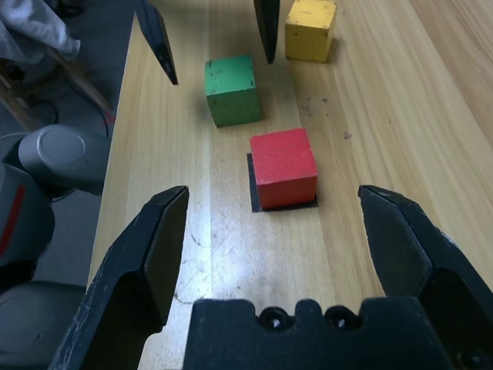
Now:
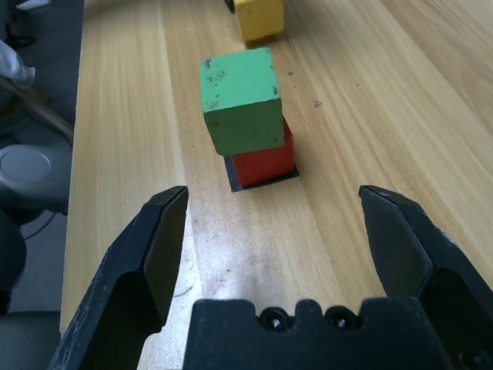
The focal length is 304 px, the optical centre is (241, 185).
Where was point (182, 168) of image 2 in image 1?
[208, 180]
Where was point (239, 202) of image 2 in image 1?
[257, 223]
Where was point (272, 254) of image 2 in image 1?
[281, 279]
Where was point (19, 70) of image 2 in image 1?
[66, 42]
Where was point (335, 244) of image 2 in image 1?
[342, 280]
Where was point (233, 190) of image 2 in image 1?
[253, 211]
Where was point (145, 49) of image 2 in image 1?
[189, 55]
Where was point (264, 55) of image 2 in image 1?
moved
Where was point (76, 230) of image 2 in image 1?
[106, 224]
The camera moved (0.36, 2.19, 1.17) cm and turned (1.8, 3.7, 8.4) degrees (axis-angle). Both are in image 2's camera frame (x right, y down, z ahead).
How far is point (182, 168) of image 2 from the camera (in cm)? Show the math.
In image 1: (208, 180)
Lens distortion: small
Without the rotation = (208, 180) rotated by (-1.8, -3.7, -8.4) degrees = (188, 196)
Shift in y = 196 - 168 = 28 px
Pixels from centre = 196 - 185 = 11 px
Depth = (focal length × move down - pixels from centre × move ahead) / shift = (304 × 2.19 - 11 × 1.17) / 28 = (665.76 - 12.87) / 28 = 652.89 / 28 = 23.3 cm
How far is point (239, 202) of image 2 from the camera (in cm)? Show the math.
In image 1: (257, 223)
Lens distortion: small
Without the rotation = (257, 223) rotated by (-1.8, -3.7, -8.4) degrees = (244, 231)
Shift in y = 231 - 202 = 29 px
Pixels from centre = 231 - 185 = 46 px
Depth = (focal length × move down - pixels from centre × move ahead) / shift = (304 × 2.19 - 46 × 1.17) / 29 = (665.76 - 53.82) / 29 = 611.94 / 29 = 21.1 cm
